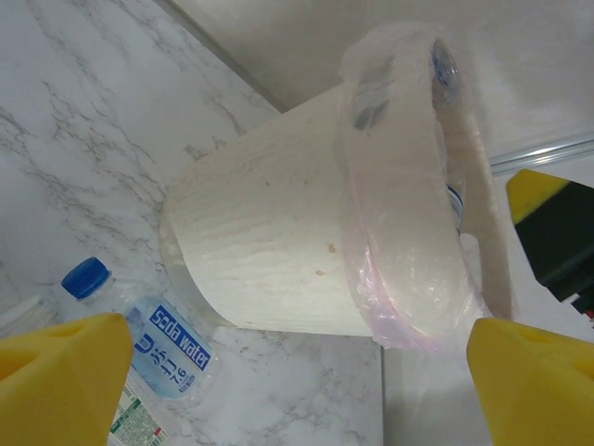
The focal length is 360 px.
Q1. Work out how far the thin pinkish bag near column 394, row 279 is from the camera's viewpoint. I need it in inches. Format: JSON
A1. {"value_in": 9.0}

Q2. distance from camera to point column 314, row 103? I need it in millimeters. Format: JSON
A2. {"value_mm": 309}

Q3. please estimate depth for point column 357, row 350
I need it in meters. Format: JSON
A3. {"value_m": 0.693}

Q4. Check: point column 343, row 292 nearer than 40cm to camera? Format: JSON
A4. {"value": true}

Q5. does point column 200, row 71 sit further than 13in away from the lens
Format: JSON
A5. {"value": true}

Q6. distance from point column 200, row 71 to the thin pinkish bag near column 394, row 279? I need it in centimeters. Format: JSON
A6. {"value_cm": 40.3}

